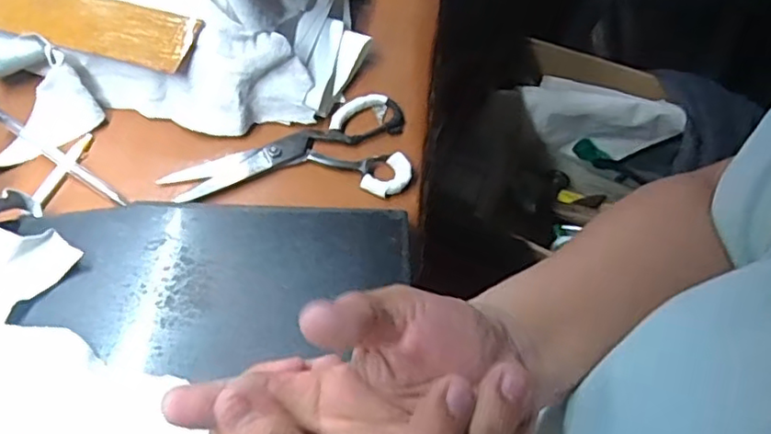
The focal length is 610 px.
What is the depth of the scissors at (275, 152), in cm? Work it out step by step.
Opposite edges: (157, 181), (413, 177)
Real size across the line of sight ~ 20.0 cm
Size in the image = sqrt((413 - 157)**2 + (181 - 177)**2) = 256 px
Depth = focal length * real size / size in the image = 610 * 20.0 / 256 = 47.7 cm
